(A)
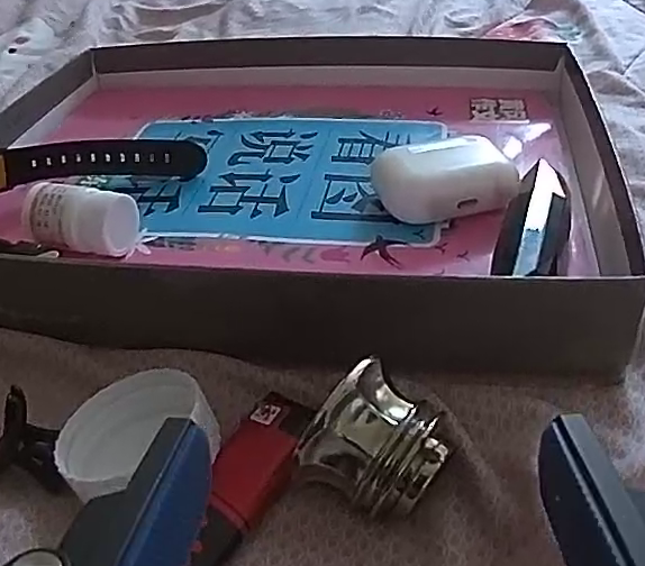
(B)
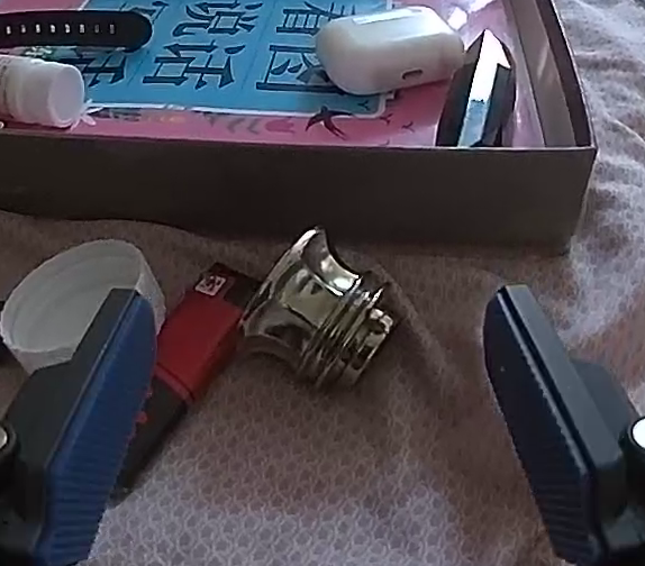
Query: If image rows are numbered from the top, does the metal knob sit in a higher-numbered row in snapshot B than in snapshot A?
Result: no
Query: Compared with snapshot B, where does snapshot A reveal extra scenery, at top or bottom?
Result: top
